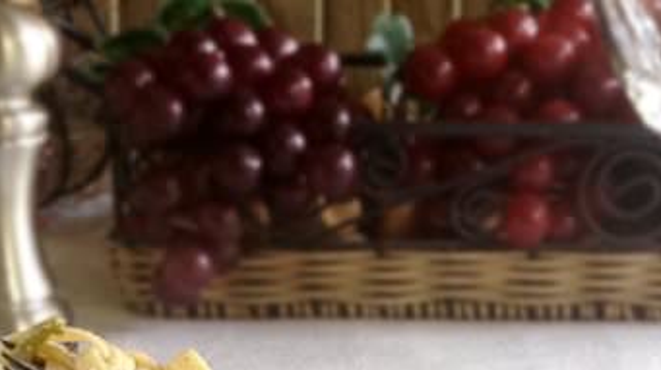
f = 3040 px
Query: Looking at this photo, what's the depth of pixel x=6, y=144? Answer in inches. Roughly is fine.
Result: 43 in.
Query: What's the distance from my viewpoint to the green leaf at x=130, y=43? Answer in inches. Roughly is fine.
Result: 49 in.
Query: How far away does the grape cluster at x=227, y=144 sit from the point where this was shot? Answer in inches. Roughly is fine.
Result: 46 in.
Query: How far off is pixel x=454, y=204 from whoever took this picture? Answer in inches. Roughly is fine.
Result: 47 in.
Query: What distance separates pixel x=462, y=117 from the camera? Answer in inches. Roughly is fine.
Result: 47 in.
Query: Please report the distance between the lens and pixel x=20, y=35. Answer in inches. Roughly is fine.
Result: 42 in.
